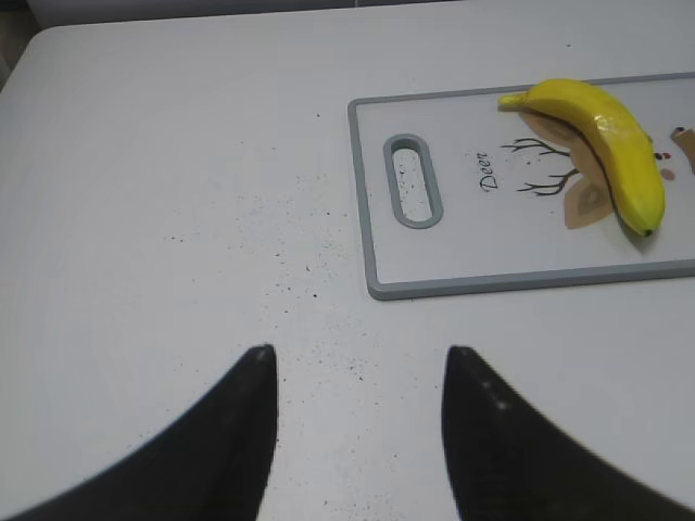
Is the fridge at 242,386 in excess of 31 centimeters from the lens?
I don't see a fridge.
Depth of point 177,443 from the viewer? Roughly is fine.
8 centimeters.
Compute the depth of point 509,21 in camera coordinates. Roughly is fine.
60 centimeters.
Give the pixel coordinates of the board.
374,255
